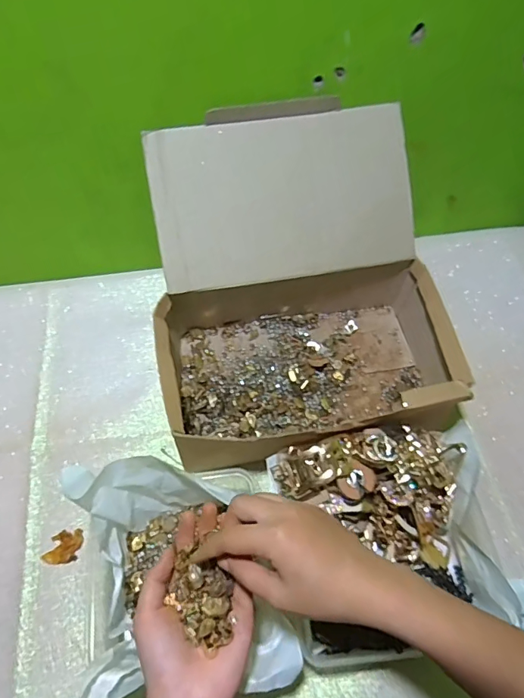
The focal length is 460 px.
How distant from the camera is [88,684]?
1.199 ft

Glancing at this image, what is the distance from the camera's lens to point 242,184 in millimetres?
575

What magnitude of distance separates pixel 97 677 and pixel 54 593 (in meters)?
0.130

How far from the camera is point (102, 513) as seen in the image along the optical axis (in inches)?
17.40

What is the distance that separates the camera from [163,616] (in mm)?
335

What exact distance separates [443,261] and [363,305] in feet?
0.513

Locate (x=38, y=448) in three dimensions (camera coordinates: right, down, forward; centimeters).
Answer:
(-26.7, 11.9, 55.6)

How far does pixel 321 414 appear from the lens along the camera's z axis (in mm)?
578

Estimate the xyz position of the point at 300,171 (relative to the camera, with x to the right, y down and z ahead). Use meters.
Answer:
(0.048, -0.223, 0.581)

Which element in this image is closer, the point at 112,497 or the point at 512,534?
the point at 112,497

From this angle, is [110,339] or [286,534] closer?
[286,534]

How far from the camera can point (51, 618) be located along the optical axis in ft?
1.518

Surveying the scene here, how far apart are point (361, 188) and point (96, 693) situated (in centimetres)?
57.9

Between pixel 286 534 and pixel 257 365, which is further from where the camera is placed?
pixel 257 365

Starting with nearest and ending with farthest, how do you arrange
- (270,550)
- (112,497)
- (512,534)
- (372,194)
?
(270,550) < (112,497) < (512,534) < (372,194)

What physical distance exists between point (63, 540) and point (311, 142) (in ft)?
1.769

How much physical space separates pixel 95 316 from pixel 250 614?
464 mm

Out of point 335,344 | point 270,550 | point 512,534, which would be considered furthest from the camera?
point 335,344

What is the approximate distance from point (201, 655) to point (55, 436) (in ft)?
1.109

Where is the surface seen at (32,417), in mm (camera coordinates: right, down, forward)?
(-287, 86, 582)

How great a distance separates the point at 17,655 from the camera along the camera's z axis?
0.445 m

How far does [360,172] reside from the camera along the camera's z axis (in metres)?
0.577

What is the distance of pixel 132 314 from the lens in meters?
0.668
